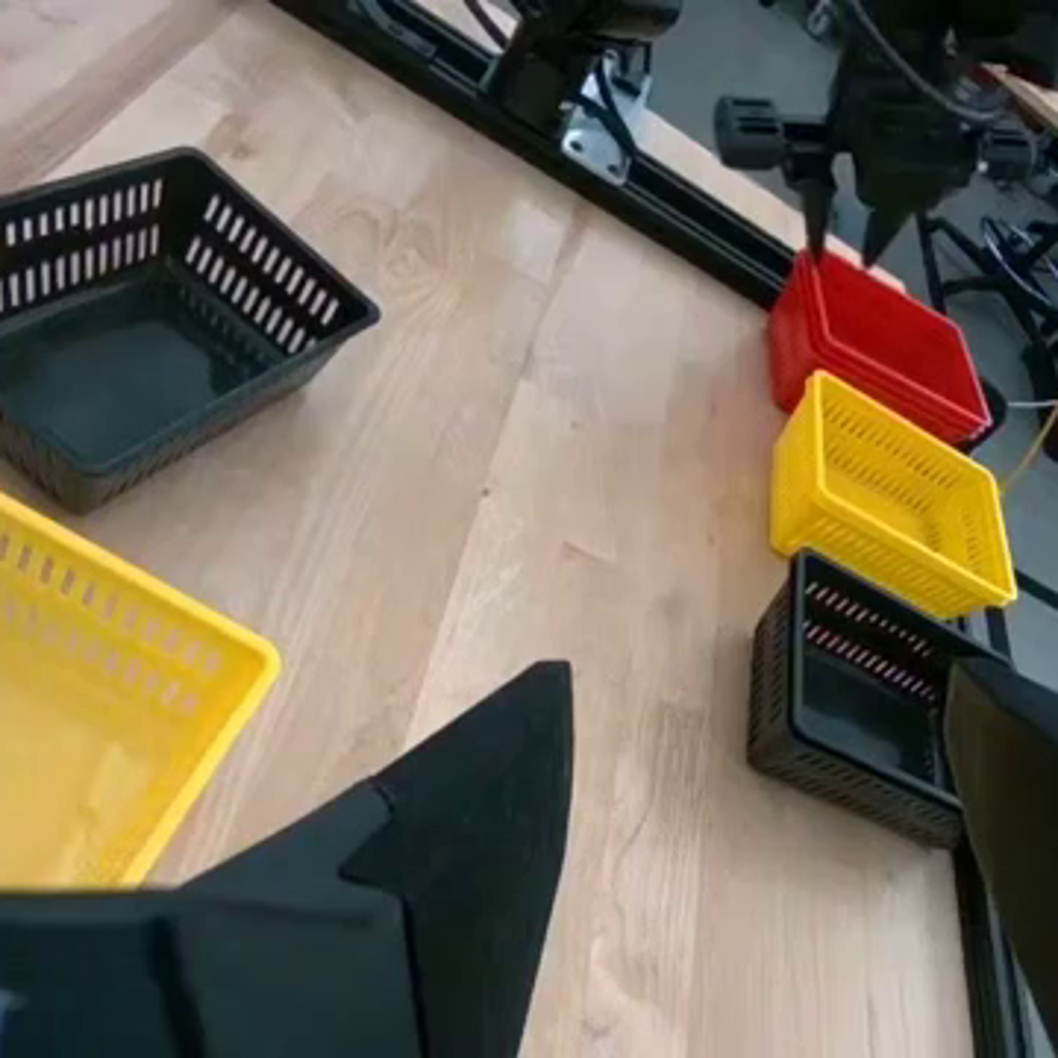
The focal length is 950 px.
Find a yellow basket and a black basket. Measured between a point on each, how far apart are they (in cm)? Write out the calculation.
Yellow basket: at (921, 553), depth ≈ 53.7 cm
Black basket: at (107, 310), depth ≈ 39.8 cm
Gap in the image plane ≈ 39.4 cm
Depth gap = 53.7 - 39.8 = 13.9 cm
Distance = √(gap in the image plane² + depth gap²) = √(39.4² + 13.9²) = 41.8 cm
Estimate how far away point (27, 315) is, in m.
0.37
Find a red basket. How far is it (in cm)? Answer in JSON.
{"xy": [877, 321], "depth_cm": 71.4}
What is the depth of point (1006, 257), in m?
3.44
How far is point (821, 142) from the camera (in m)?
0.53
